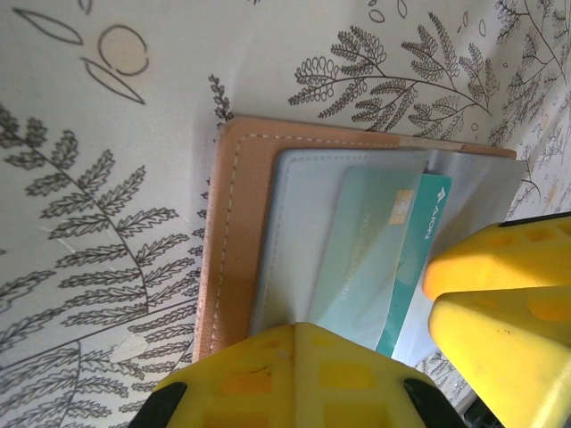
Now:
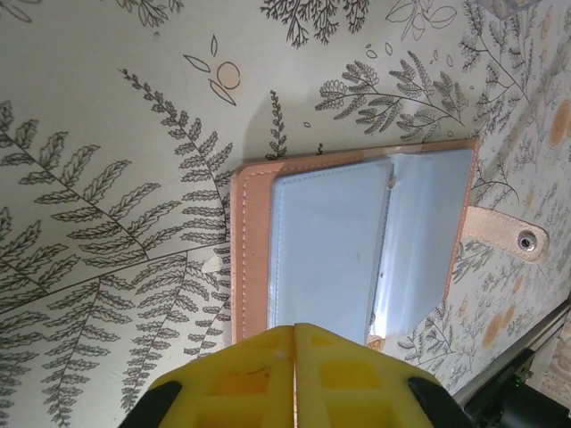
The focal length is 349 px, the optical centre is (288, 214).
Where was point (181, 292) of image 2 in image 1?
[77, 398]
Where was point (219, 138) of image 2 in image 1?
[117, 161]
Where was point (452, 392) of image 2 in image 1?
[454, 403]
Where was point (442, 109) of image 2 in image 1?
[467, 95]
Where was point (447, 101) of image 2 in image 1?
[474, 84]
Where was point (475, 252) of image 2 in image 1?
hidden
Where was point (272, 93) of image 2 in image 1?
[213, 80]
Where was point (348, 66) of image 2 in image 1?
[341, 34]
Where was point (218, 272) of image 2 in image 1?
[140, 356]
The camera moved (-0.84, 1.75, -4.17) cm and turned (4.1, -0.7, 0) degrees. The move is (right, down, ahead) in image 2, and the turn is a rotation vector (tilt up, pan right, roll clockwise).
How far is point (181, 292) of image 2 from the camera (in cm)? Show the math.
In image 1: (77, 398)
Lens distortion: small
Without the rotation = (77, 398) rotated by (-4.1, 0.7, 0) degrees = (74, 430)
Shift in y = 430 − 292 = 138 px
Pixels from centre = 430 − 214 = 216 px
Depth = (focal length × move down − pixels from centre × move ahead) ÷ shift = (349 × 1.75 − 216 × (-4.17)) ÷ 138 = (610.75 − (-900.72)) ÷ 138 = 1511.47 ÷ 138 = 11.0 cm
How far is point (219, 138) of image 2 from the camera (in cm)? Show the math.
In image 1: (117, 161)
Lens distortion: small
Without the rotation = (117, 161) rotated by (-4.1, 0.7, 0) degrees = (124, 187)
Shift in x = 124 − 219 = -95 px
Pixels from centre = 124 − 288 = -164 px
Depth = (focal length × move right − pixels from centre × move ahead) ÷ shift = (349 × (-0.84) − (-164) × (-4.17)) ÷ (-95) = (-293.16 − 683.88) ÷ (-95) = -977.04 ÷ (-95) = 10.3 cm
